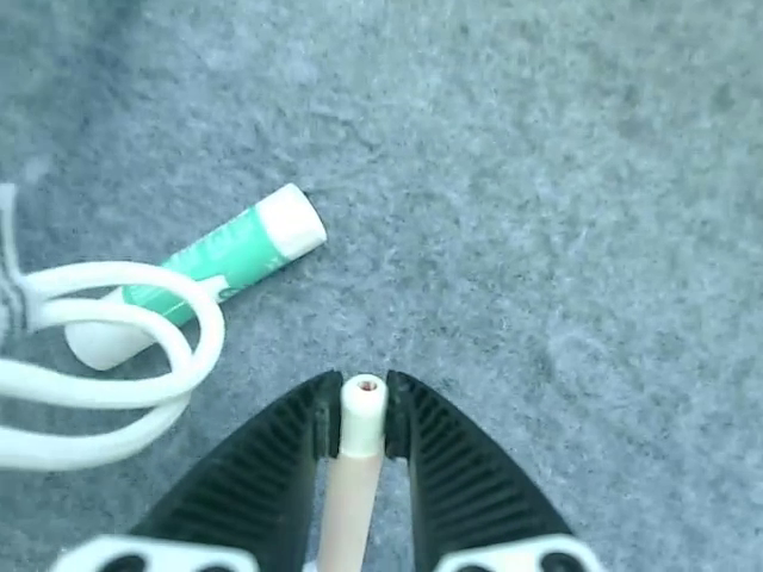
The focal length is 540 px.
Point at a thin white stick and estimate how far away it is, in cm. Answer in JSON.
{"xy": [355, 467], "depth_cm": 12.5}
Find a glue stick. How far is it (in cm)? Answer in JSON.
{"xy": [277, 231], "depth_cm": 15.1}
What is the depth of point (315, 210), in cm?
16.8
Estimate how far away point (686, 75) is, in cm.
15.9
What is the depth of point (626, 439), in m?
0.171
